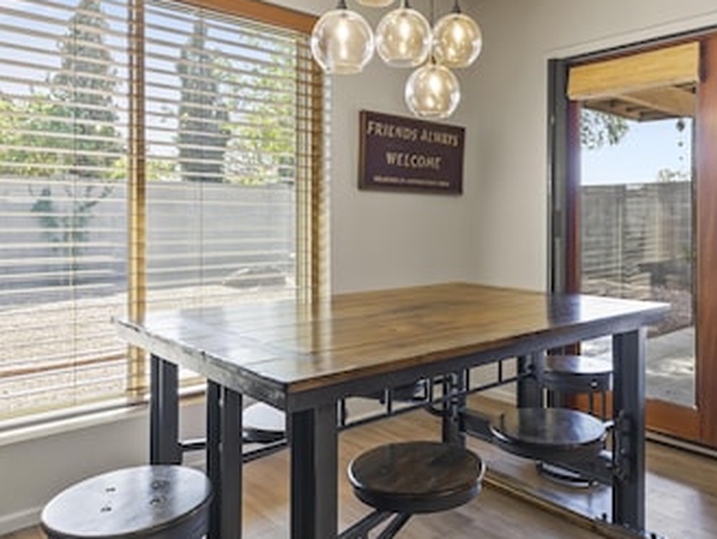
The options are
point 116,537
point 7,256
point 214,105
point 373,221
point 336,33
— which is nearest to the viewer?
point 116,537

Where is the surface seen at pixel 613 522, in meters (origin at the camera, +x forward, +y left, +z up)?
(2.22, -0.94, -0.92)

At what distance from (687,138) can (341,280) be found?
1964 mm

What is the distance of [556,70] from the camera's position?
11.4ft

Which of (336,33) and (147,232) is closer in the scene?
(336,33)

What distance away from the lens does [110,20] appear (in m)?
2.59

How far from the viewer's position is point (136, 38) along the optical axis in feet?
8.70

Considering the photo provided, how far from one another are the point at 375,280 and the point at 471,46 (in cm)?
167

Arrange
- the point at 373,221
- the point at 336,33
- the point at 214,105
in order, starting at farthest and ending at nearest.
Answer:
the point at 373,221
the point at 214,105
the point at 336,33

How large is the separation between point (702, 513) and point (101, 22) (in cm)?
314

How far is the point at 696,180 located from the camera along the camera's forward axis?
291 cm

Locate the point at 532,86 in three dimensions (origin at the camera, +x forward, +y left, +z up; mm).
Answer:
(3615, -1088, 1138)

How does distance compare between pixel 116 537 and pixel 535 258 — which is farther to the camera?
pixel 535 258

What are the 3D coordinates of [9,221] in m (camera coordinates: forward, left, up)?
(2.44, 1.30, 0.19)

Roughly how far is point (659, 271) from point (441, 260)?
1308mm

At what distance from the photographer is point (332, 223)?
3.34 meters

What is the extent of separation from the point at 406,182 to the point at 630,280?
1.40 m

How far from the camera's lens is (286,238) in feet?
10.7

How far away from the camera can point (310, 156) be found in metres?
3.27

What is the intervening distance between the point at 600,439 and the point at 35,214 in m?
2.22

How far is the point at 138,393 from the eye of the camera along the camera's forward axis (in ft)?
9.09

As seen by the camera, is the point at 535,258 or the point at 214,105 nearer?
the point at 214,105

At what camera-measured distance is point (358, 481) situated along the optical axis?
1624 mm
